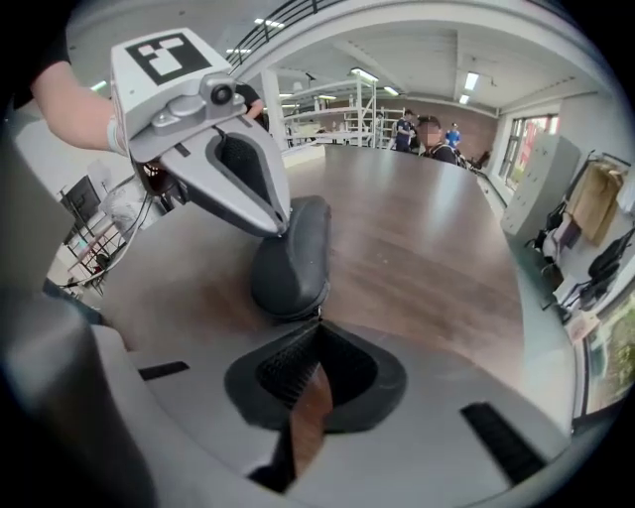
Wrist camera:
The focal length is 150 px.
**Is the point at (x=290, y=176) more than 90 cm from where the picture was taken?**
No.

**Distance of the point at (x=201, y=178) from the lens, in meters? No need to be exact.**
0.10 m.

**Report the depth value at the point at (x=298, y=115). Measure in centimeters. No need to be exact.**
233 cm.

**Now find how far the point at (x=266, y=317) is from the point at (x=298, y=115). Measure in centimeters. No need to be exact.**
346 cm.

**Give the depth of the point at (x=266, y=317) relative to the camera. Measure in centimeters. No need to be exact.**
13 cm.

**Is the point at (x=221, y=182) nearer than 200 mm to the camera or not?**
Yes.

